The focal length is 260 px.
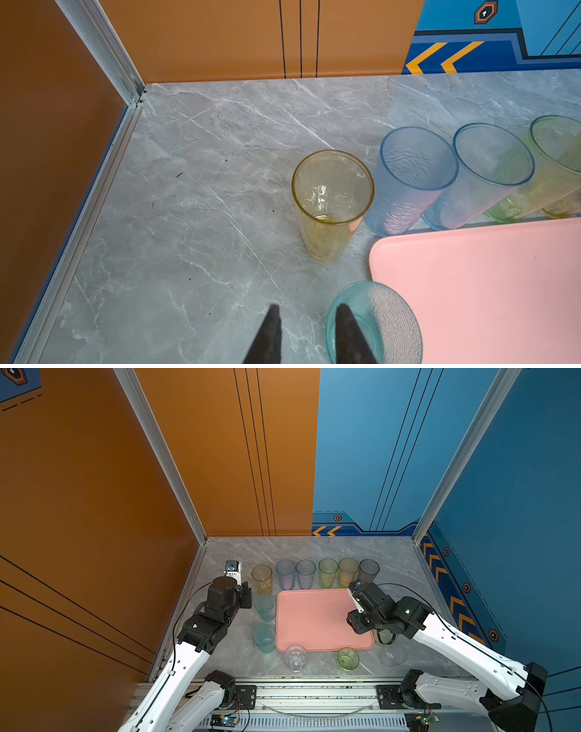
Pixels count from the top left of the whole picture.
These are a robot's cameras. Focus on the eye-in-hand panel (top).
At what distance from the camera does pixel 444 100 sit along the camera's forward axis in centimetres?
50.7

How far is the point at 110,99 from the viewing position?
55.3cm

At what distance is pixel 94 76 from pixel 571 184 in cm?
74.4

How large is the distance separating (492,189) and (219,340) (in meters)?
0.343

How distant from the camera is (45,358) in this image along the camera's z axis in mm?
323

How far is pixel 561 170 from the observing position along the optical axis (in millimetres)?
253

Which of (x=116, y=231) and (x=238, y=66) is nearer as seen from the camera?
(x=116, y=231)

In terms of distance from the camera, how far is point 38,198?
0.396m

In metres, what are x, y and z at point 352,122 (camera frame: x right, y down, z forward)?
(0.122, -0.108, 0.488)

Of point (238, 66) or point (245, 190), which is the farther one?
point (238, 66)

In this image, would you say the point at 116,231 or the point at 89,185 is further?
the point at 89,185

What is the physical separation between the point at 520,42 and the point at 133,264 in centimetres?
84.0

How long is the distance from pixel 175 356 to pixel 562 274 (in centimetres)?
49.9

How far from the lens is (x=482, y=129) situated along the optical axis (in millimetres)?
287

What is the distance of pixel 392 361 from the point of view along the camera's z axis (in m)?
0.202

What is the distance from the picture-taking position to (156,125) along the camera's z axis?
1.668 feet

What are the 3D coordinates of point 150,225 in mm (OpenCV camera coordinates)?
(-205, 58, 401)
